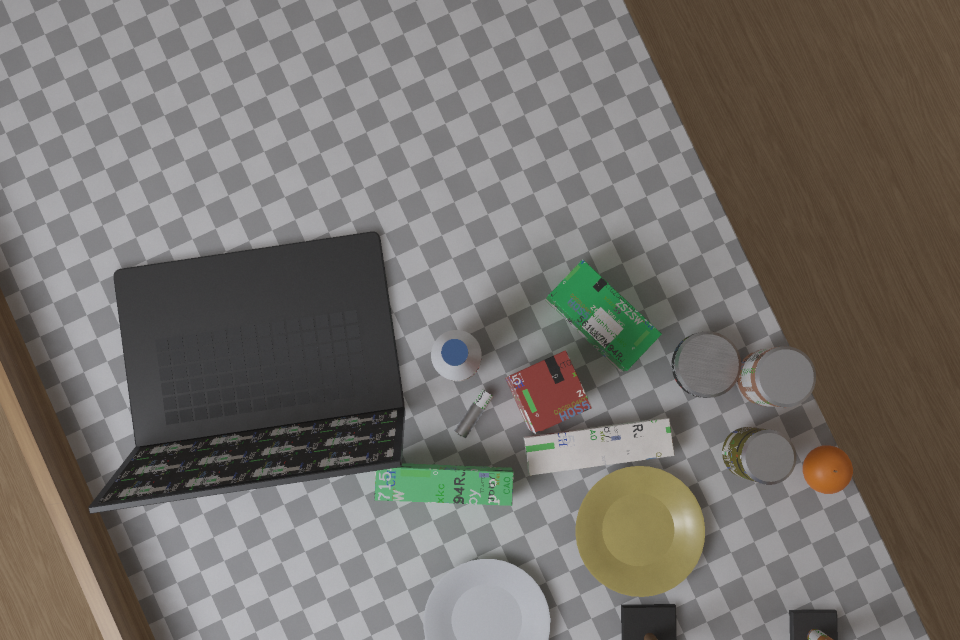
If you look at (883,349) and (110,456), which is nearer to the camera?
(110,456)

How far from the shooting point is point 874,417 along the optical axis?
2.19 meters

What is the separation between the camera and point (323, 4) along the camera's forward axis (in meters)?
1.57

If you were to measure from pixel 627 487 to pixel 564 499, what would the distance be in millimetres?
83

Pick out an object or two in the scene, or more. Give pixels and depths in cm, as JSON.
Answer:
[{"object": "box", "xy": [598, 446], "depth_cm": 149.8}, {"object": "laptop", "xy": [257, 371], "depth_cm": 152.8}]

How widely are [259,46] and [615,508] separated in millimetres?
766

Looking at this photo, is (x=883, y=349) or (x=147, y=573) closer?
(x=147, y=573)

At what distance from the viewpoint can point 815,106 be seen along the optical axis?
2228 mm

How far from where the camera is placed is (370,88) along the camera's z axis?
1.56 m

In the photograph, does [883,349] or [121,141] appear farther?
[883,349]

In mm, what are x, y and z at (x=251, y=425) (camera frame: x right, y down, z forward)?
(-294, 136, 1525)

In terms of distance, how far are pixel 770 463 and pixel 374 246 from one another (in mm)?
567

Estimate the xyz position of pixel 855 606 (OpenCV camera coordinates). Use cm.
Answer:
(48.3, 36.9, 152.3)

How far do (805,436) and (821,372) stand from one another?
0.70 meters

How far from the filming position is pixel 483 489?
144.4cm

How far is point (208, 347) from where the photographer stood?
5.019 ft

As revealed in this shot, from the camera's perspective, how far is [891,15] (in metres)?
2.24

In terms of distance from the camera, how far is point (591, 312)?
4.822ft
